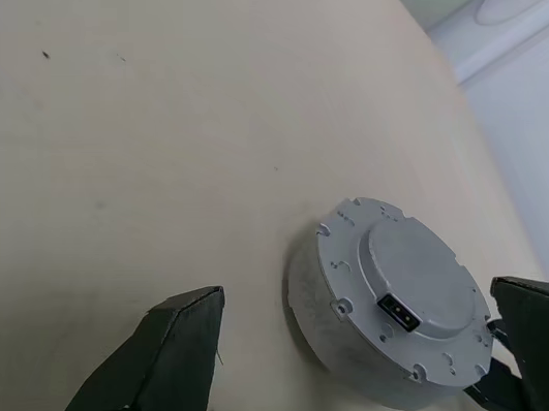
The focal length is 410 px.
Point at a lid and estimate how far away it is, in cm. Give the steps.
Location: (414, 290)
Edge pixels: (318, 223), (455, 391)
Span in pixels = sqrt((455 - 318)^2 + (391 - 223)^2) = 217 px
Real span ≈ 7.8 cm
Depth = focal length * real span / span in pixels = 410 * 7.8 / 217 = 14.7 cm
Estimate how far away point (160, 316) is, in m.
0.076
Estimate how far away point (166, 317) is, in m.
0.075
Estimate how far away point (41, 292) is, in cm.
9.6
